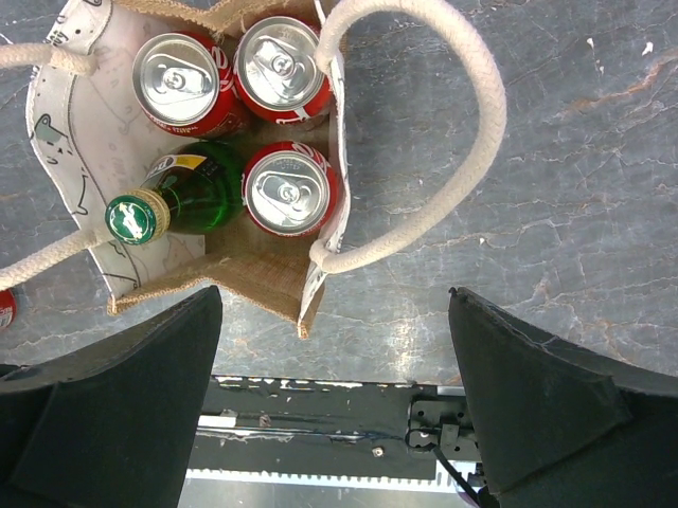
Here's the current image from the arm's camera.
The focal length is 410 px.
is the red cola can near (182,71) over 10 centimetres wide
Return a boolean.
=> false
